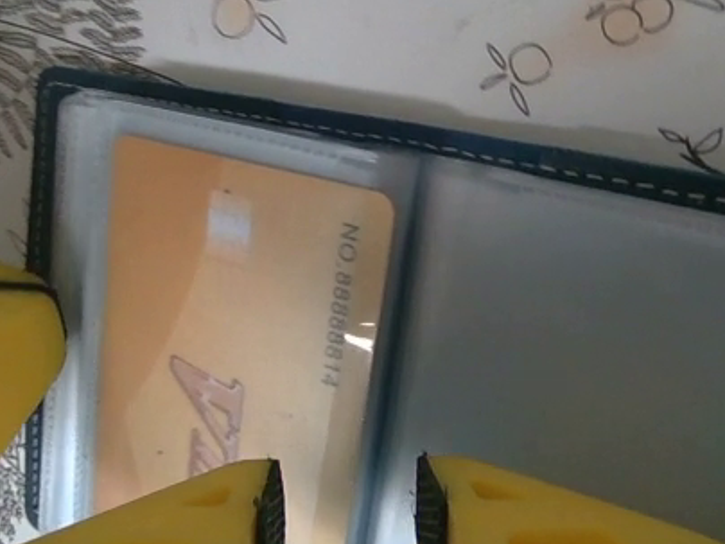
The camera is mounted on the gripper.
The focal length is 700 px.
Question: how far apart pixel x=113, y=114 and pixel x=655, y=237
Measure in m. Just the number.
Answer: 0.097

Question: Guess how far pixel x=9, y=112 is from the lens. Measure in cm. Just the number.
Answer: 14.7

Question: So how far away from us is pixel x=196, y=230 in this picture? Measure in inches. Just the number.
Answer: 4.8

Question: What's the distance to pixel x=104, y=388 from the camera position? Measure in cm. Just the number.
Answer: 14.0

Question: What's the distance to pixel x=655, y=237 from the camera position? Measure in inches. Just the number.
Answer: 3.7

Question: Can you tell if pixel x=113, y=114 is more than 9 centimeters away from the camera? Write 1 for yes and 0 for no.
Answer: 1

